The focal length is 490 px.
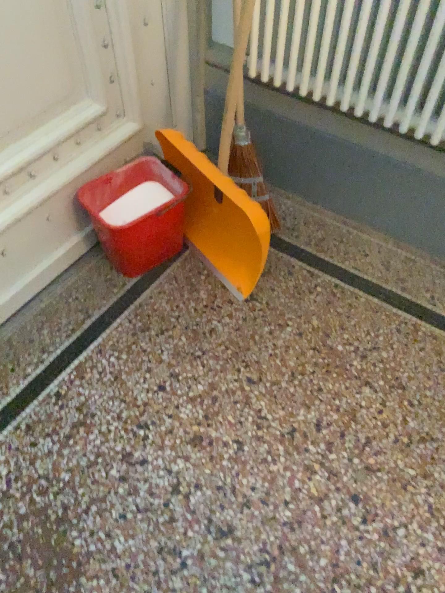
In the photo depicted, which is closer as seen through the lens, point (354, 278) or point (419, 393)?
point (419, 393)

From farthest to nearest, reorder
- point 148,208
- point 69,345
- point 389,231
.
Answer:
point 389,231
point 148,208
point 69,345

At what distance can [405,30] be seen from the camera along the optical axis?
1215 mm

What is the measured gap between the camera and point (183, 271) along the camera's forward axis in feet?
5.41

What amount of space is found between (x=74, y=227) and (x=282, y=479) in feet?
3.29

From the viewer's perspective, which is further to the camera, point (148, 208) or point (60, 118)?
point (148, 208)

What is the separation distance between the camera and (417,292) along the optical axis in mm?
1574

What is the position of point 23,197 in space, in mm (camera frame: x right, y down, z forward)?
(-549, -259, 1360)

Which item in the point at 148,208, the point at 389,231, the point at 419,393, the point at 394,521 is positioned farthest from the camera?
the point at 389,231

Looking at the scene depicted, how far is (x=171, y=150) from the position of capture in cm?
162

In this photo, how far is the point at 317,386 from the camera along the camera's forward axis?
1378mm

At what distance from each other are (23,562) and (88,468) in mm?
242

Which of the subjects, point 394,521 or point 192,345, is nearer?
point 394,521

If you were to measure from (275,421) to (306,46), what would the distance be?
1051 millimetres

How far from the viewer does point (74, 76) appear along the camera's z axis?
135cm

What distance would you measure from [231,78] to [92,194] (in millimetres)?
538

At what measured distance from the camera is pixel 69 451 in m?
1.28

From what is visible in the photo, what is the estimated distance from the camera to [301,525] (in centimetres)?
116

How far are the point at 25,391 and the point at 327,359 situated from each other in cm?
87

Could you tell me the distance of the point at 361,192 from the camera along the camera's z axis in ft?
5.51

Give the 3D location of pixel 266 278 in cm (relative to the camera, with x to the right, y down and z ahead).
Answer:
(15, -4, 163)

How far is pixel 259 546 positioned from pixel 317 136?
124 centimetres

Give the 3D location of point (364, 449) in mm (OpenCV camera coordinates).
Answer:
(368, 411, 1268)
